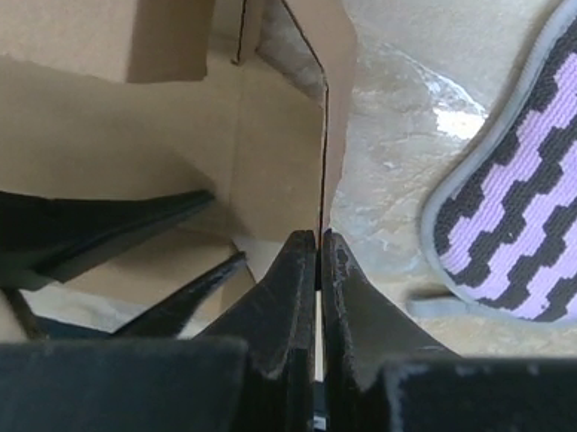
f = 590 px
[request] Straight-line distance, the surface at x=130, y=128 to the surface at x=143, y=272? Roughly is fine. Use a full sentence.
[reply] The distance separating the surface at x=130, y=128 and the surface at x=143, y=272 is roughly 0.07 m.
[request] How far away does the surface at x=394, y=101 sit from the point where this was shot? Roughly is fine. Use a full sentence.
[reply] The surface at x=394, y=101 lies at roughly 0.23 m from the camera.
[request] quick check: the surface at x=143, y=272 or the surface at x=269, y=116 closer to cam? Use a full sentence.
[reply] Of the surface at x=269, y=116 and the surface at x=143, y=272, the one nearer the lens is the surface at x=269, y=116.
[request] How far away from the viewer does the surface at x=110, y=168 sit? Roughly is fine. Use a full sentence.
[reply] Measured from the camera, the surface at x=110, y=168 is 0.26 m away.
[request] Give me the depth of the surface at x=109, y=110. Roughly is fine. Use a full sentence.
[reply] The photo places the surface at x=109, y=110 at a depth of 0.24 m.
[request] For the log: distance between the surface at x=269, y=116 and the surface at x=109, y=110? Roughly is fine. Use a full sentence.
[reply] The actual distance between the surface at x=269, y=116 and the surface at x=109, y=110 is close to 0.07 m.
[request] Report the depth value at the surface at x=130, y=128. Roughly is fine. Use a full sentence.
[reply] The surface at x=130, y=128 lies at roughly 0.25 m from the camera.
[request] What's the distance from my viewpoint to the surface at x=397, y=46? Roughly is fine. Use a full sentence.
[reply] Looking through the camera, the surface at x=397, y=46 is about 0.22 m away.
